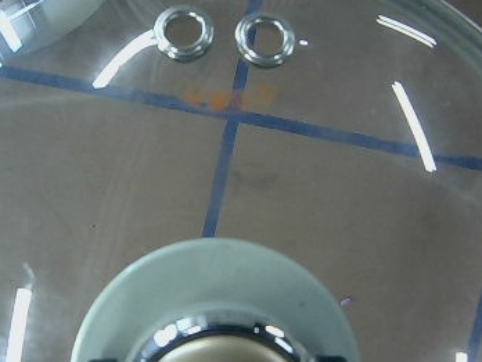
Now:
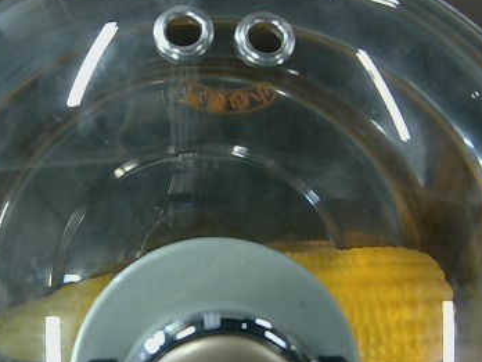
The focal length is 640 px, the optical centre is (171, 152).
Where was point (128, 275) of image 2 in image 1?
moved
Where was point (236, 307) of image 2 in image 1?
moved
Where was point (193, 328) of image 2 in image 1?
moved
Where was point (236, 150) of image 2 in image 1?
out of view
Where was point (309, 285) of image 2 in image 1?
moved
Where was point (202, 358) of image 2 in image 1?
moved
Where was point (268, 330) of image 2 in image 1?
moved
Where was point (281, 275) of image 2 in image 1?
moved
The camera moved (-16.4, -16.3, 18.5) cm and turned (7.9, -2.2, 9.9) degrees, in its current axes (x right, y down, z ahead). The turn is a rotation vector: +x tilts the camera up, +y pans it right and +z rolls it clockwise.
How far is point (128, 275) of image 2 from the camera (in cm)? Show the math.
Match in image 1: it moved, so can't triangulate
Depth ≈ 16.8 cm
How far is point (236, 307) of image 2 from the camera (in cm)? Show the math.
Match in image 1: it moved, so can't triangulate
Depth ≈ 16.0 cm
